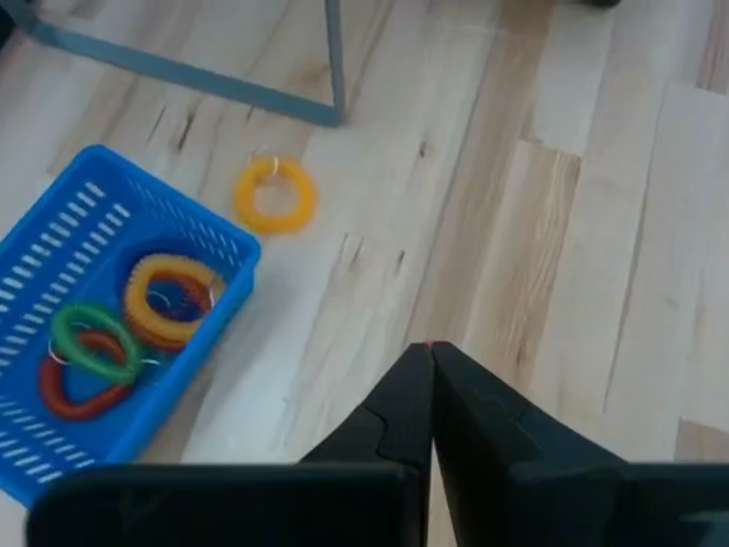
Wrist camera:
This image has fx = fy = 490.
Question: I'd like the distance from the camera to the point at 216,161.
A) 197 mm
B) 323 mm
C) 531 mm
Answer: B) 323 mm

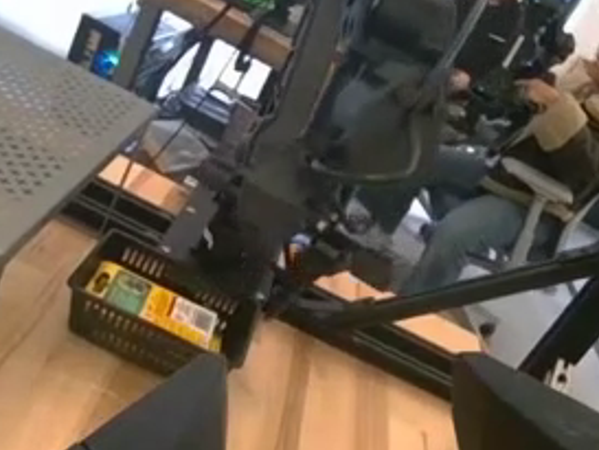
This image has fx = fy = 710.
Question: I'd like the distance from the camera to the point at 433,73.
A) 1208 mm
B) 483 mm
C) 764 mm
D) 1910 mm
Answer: B) 483 mm

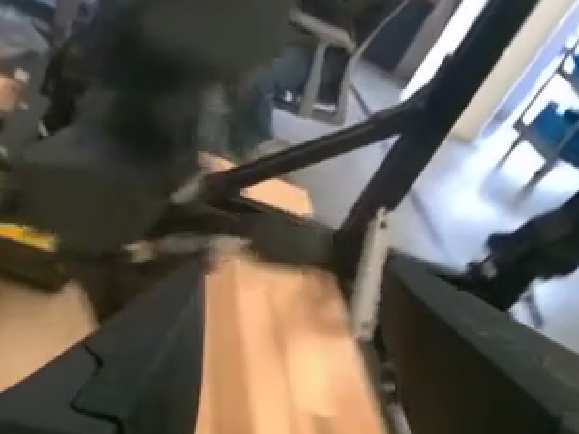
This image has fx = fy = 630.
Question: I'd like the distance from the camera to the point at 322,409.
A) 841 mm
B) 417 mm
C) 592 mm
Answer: C) 592 mm

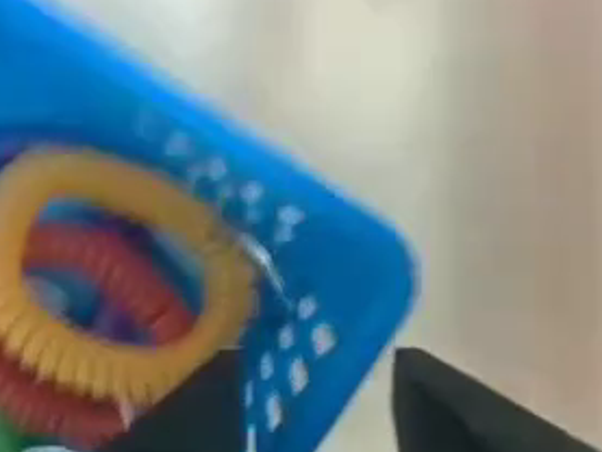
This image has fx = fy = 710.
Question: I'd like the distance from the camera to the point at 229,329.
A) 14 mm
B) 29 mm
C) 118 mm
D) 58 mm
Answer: C) 118 mm

